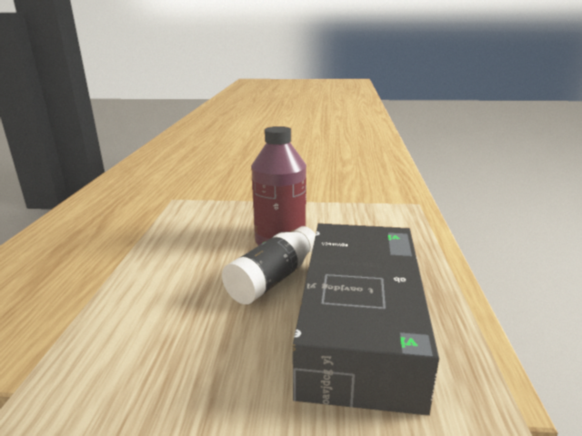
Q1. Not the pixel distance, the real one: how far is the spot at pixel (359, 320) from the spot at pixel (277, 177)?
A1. 0.21 m

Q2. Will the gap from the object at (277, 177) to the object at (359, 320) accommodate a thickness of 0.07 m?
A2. Nope

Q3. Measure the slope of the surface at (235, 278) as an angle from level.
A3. 90°

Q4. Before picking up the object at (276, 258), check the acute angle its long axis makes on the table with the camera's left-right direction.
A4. 53°

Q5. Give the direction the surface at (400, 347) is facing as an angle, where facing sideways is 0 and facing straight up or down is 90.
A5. 90°

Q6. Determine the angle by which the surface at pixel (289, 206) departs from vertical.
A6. 0°

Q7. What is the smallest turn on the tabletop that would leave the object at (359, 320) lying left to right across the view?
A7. 82°

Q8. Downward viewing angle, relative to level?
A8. 25°

